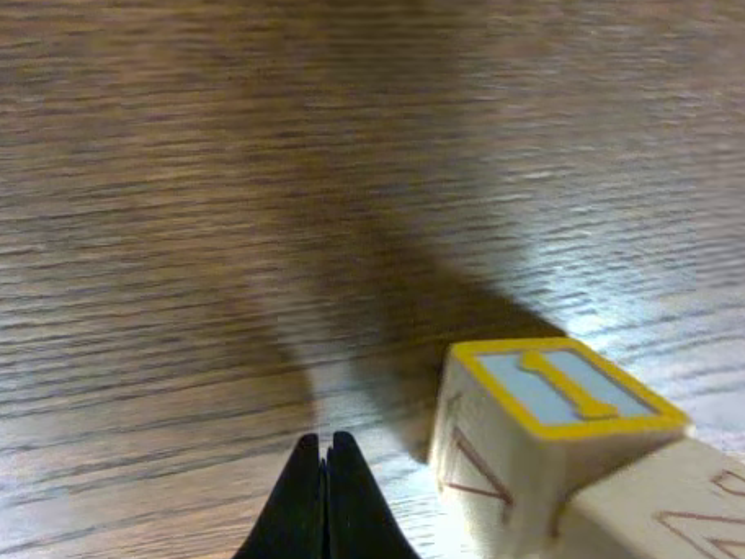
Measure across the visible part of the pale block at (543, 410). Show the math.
Real size ≈ 3.8 cm
Opposite edges: (442, 493), (605, 361)
Size in the image = √((605 - 442)² + (493 - 361)²) = 210 px
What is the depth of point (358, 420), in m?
0.104
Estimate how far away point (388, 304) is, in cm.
9.7
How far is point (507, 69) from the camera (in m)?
0.087
